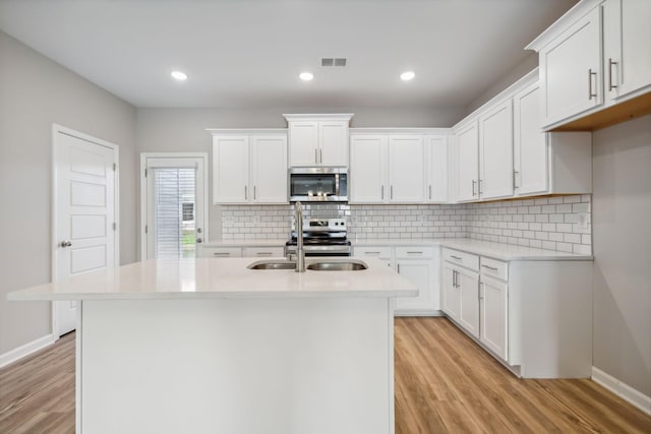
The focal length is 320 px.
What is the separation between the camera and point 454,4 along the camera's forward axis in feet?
7.71

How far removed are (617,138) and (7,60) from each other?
472 cm

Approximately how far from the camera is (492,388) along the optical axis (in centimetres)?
227

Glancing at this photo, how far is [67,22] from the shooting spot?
2.56m

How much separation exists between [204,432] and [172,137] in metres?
3.98

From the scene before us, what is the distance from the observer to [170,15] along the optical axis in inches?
97.0

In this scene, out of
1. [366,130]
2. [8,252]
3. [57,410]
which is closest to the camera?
[57,410]

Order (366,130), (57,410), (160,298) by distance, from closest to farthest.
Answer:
(160,298) → (57,410) → (366,130)

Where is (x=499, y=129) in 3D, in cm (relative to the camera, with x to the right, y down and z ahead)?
(161, -81, 298)

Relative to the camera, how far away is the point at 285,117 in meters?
3.99

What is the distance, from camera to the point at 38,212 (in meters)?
2.97

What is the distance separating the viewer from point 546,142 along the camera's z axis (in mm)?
2381

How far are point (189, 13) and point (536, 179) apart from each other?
294 centimetres

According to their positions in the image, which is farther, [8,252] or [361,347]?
[8,252]

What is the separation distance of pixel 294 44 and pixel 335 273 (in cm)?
219

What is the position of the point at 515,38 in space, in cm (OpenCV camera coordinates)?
(164, -155, 279)

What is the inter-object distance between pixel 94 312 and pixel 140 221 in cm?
332

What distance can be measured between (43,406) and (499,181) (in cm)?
391

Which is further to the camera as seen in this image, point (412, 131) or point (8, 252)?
point (412, 131)

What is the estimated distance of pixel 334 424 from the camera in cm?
153

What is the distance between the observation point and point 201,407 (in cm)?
153

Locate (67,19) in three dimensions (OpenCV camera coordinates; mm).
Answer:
(-2024, -1549, 2527)

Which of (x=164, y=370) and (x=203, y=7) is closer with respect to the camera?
(x=164, y=370)
